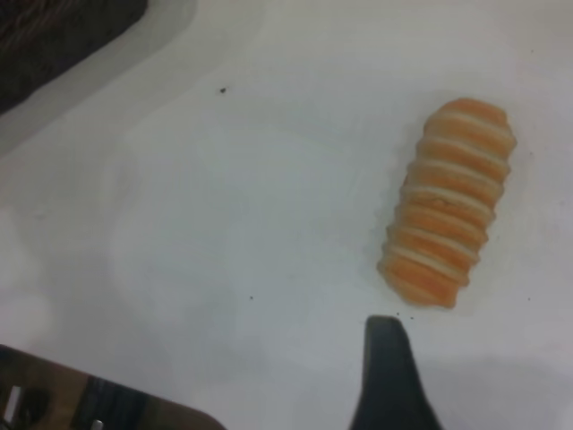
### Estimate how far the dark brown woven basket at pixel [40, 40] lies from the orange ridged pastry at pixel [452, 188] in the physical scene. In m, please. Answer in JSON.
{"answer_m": 0.34}

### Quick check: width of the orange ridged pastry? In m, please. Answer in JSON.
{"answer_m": 0.06}

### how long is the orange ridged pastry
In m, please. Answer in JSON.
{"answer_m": 0.15}

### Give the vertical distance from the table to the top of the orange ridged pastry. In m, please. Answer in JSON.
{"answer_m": 0.05}

